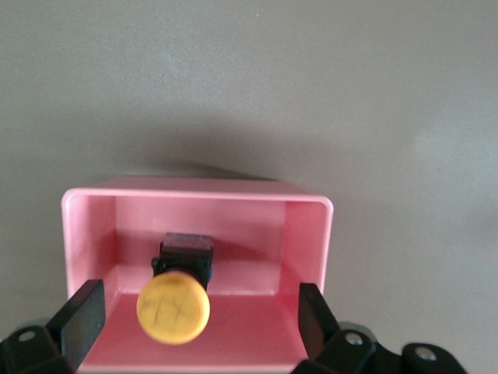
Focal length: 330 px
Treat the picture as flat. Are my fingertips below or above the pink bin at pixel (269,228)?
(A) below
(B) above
A
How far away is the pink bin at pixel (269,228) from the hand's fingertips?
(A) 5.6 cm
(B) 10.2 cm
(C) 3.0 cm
B
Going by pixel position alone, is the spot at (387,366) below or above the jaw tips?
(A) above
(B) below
B
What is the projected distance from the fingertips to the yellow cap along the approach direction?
0.7 cm.
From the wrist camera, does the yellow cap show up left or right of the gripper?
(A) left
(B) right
A
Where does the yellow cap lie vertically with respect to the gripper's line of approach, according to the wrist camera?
Down: 1.0 cm.
